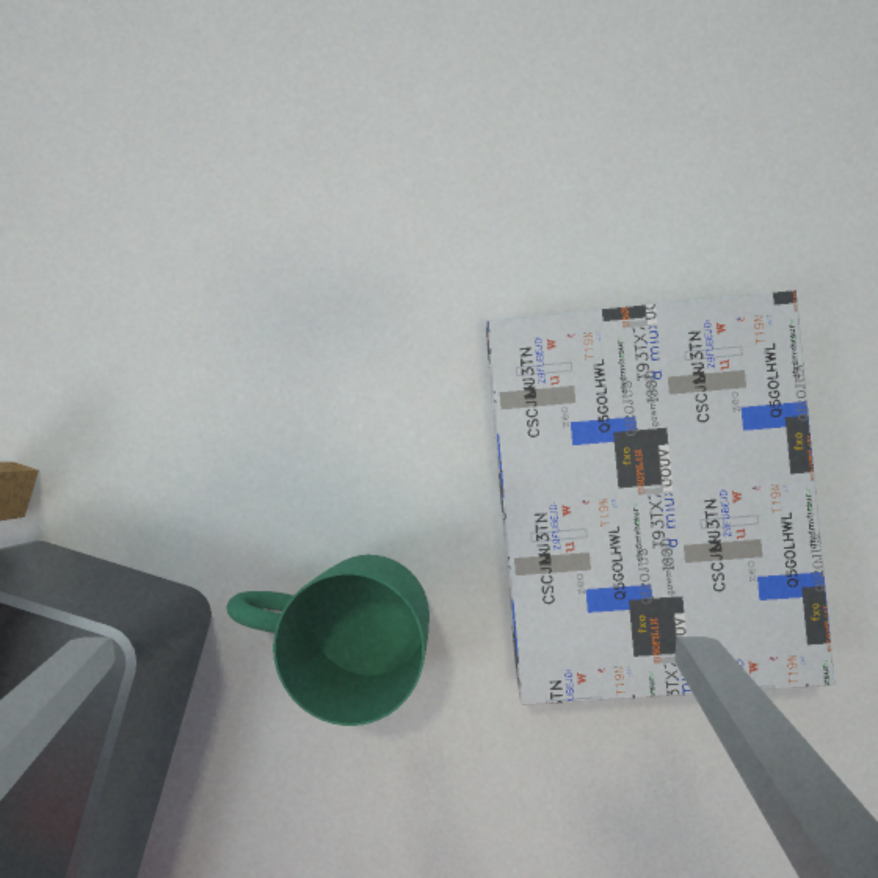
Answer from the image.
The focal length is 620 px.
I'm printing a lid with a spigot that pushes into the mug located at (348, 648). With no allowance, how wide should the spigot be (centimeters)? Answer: 7.0 cm
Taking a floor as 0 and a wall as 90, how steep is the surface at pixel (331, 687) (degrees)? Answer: 88°
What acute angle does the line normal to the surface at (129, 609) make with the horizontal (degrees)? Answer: 0°
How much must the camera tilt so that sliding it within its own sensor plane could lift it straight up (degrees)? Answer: 87°
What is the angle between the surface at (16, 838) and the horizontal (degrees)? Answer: 0°
